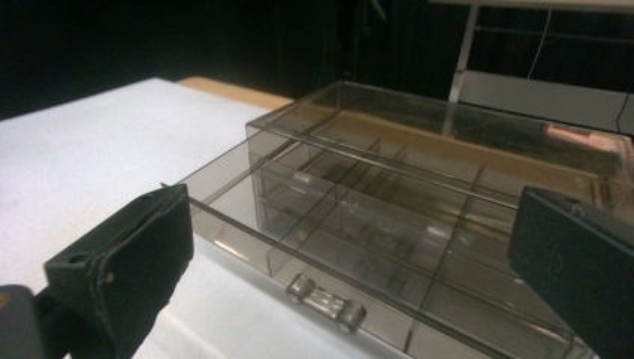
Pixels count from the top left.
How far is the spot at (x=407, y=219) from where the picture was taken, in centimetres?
19.1 cm

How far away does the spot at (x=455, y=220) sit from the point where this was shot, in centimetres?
18.3 cm

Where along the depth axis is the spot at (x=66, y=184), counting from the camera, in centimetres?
35.1 cm

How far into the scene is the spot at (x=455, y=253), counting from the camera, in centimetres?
18.6 cm

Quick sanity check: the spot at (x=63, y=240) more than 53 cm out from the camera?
no

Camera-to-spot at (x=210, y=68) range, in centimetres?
153.8 cm

